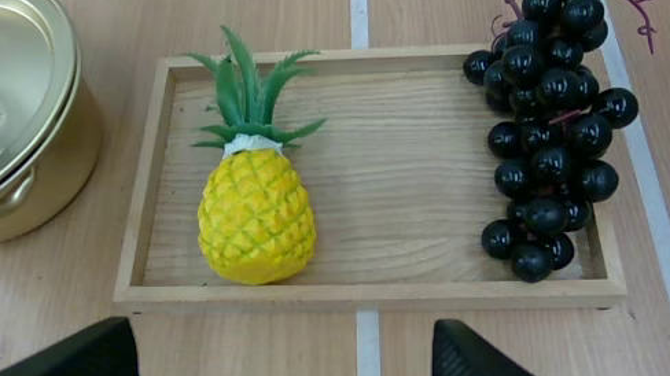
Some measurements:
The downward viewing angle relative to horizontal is 64 deg.
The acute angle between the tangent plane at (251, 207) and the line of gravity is 84 deg.
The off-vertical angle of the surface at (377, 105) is 89 deg.
